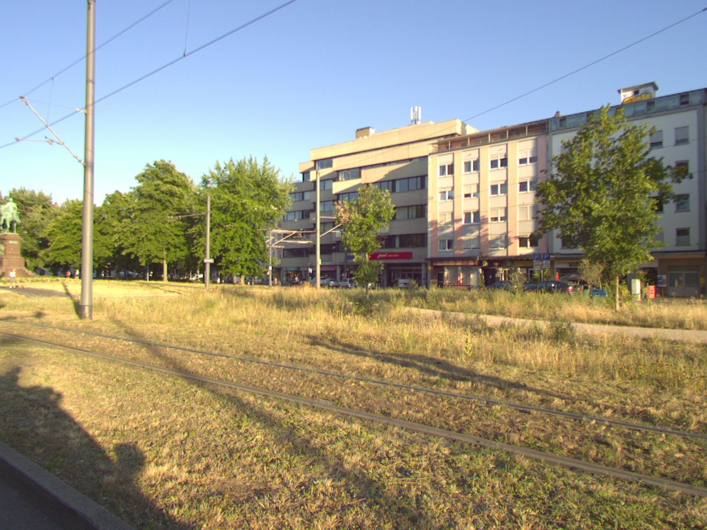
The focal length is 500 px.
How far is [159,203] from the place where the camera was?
64.2 metres

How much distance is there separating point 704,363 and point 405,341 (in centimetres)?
545

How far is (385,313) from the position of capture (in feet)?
56.5

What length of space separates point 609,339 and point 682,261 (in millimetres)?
41361

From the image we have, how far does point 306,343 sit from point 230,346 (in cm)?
172

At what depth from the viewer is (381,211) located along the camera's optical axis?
55.7 ft

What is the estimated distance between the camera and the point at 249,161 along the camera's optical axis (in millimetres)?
61078

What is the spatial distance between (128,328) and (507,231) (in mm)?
47824

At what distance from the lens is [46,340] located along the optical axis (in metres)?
11.8

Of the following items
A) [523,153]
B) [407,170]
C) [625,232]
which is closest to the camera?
[625,232]

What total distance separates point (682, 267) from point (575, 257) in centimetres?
868

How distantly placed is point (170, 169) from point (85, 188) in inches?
2034

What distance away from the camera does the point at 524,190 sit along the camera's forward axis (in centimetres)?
5720

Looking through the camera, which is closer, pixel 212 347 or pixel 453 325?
pixel 212 347

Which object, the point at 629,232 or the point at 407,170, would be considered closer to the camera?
the point at 629,232

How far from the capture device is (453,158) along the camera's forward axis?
196 feet

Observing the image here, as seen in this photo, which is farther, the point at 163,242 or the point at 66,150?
the point at 163,242

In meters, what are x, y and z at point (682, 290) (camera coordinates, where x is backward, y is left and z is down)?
(-45.70, -29.27, 2.19)

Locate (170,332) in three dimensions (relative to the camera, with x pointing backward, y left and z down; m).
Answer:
(-13.24, 4.94, 1.77)

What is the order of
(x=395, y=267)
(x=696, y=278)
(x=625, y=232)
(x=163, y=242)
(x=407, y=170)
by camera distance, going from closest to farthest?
(x=625, y=232) < (x=696, y=278) < (x=163, y=242) < (x=407, y=170) < (x=395, y=267)

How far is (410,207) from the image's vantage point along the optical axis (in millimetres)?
70312

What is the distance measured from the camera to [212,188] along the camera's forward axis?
6070cm

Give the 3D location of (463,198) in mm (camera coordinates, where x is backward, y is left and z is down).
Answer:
(-59175, -12910, -7684)
